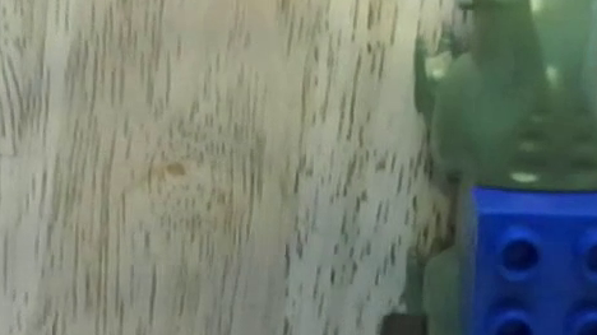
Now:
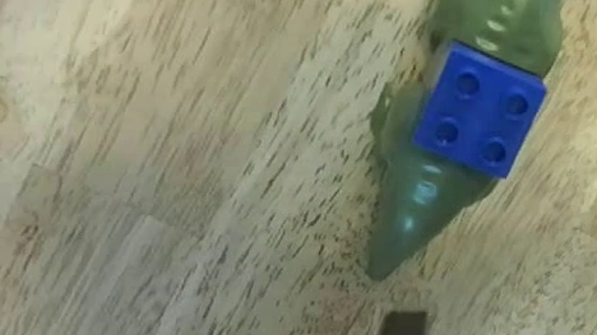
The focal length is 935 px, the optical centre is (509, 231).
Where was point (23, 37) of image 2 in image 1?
out of view
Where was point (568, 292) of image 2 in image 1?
out of view
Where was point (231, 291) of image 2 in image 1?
out of view
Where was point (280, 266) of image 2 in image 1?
out of view
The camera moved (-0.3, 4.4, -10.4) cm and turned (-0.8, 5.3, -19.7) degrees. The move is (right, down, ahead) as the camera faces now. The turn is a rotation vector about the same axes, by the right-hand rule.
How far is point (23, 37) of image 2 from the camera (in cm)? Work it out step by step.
Match in image 1: out of view, so can't triangulate
Depth by eye: about 32.5 cm
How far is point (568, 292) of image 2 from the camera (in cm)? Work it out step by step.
Match in image 1: out of view, so can't triangulate
Depth by eye: about 40.1 cm
